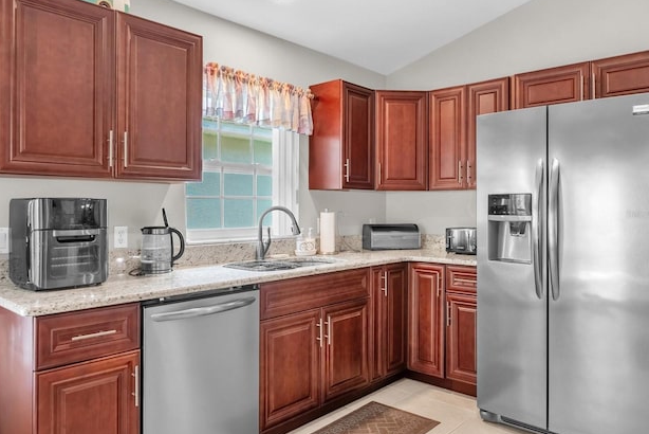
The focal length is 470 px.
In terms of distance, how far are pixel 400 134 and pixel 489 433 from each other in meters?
2.18

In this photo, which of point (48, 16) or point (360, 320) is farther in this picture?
point (360, 320)

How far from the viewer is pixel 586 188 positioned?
7.79ft

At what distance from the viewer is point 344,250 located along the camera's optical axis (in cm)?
387

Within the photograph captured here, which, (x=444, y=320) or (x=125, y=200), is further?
(x=444, y=320)

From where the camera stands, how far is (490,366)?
108 inches

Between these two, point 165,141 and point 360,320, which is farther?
point 360,320

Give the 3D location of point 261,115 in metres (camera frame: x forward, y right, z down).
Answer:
(3.15, -0.42, -0.68)

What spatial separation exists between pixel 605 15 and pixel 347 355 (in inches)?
114

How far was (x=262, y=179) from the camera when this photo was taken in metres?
3.41

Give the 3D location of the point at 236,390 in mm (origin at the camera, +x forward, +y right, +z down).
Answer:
(2254, -423, 829)

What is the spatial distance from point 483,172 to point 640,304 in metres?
1.04

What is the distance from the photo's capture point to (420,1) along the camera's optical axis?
3.22 meters

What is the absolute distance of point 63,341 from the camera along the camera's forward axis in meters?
1.71

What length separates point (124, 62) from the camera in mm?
2211

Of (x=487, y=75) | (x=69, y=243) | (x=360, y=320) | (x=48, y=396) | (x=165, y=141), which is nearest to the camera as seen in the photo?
(x=48, y=396)

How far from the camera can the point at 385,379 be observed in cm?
330

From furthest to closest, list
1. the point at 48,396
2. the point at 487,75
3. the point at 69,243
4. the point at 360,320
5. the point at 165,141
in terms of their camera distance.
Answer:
the point at 487,75
the point at 360,320
the point at 165,141
the point at 69,243
the point at 48,396

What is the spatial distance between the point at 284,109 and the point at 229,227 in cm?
91

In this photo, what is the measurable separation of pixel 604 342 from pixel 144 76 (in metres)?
2.62

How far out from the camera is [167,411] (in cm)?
199

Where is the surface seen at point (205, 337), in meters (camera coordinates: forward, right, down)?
(2.12, -0.54, 0.54)

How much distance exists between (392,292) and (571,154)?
146cm
